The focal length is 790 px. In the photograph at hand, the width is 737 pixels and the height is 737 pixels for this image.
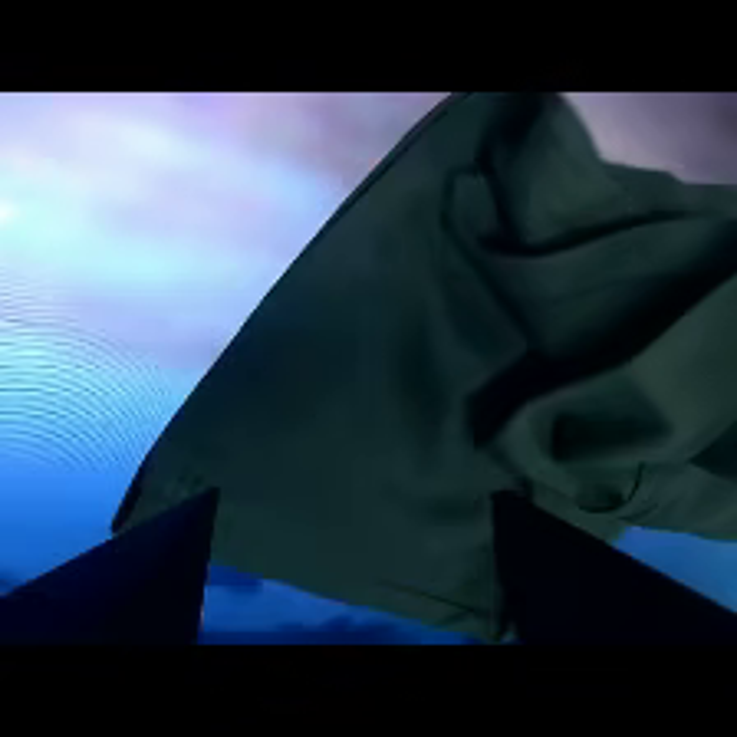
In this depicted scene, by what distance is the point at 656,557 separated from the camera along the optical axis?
41.3 centimetres

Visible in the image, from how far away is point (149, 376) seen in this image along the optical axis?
26.0 cm

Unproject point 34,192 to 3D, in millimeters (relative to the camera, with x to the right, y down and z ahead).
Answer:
(-89, -54, 227)

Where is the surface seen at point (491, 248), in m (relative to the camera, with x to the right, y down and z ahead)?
(0.055, -0.050, 0.294)

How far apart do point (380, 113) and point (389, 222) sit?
0.037m

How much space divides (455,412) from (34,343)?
6.35 inches

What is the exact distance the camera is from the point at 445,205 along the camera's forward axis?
286mm

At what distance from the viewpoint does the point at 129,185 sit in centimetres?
23.8

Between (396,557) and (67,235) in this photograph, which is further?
(396,557)

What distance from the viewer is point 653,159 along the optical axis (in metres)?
0.316

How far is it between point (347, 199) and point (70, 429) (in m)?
0.119

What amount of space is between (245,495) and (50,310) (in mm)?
96

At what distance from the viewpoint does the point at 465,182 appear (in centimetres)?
28.4

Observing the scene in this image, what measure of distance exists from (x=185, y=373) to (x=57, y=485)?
0.055 meters

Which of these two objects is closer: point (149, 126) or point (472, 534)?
point (149, 126)

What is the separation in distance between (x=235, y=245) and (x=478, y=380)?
0.378ft

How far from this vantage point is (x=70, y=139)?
0.744 feet

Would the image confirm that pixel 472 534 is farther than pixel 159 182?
Yes

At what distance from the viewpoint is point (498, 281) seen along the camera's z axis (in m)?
0.299

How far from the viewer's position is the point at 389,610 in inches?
13.36

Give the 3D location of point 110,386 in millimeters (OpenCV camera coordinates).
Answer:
(-75, 2, 255)
